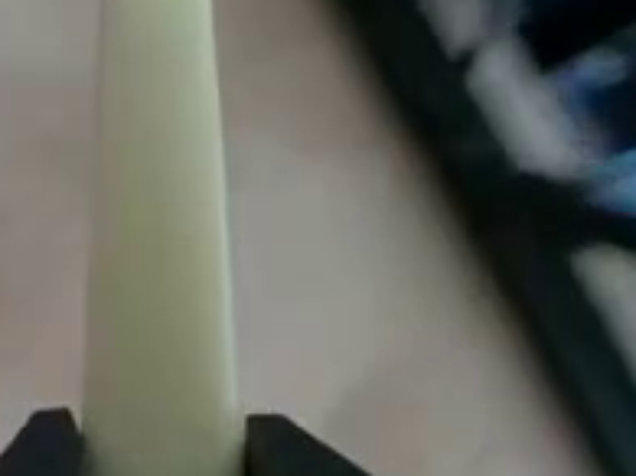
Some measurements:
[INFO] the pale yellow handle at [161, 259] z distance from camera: 0.103 m.
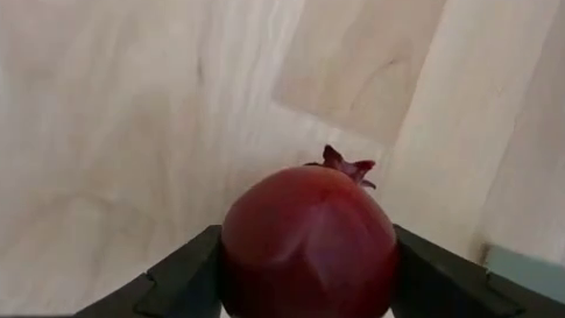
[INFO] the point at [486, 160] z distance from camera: 0.152 m.
